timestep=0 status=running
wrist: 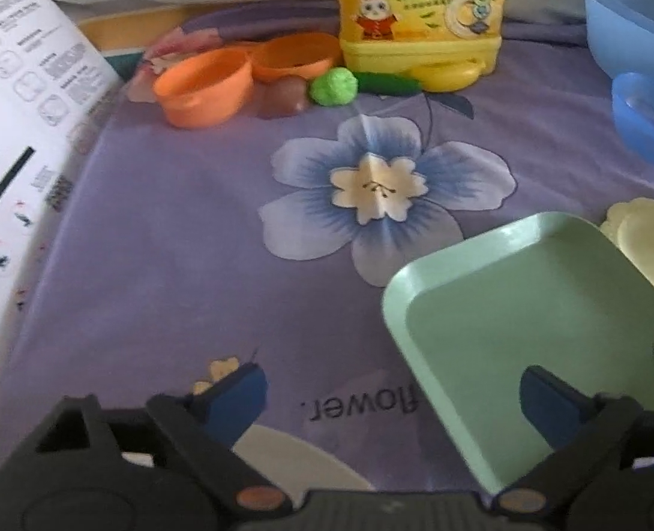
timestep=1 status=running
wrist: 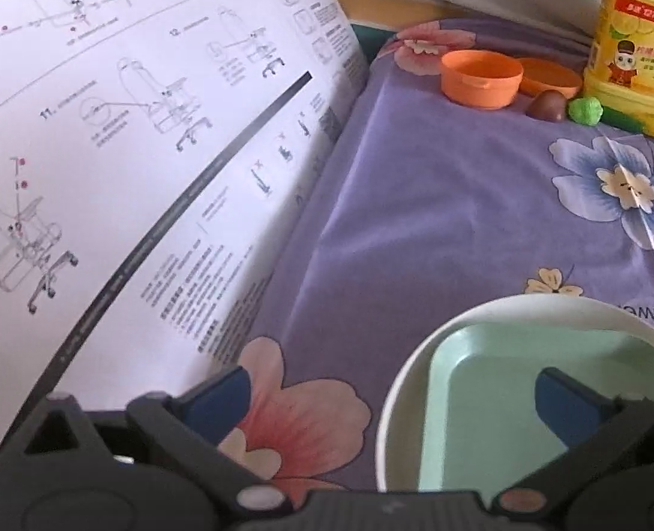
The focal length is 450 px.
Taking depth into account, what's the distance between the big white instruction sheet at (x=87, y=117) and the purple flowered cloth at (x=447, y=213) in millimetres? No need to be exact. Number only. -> 264
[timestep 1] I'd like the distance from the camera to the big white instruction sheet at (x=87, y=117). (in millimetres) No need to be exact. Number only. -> 247
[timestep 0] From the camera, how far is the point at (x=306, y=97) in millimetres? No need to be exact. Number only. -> 364
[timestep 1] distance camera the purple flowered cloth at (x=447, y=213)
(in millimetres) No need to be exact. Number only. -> 321
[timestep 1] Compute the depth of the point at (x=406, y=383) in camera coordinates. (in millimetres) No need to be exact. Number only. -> 211
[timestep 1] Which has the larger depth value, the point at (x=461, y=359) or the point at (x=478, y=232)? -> point at (x=478, y=232)
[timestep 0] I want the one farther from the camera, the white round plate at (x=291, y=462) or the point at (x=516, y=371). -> point at (x=516, y=371)
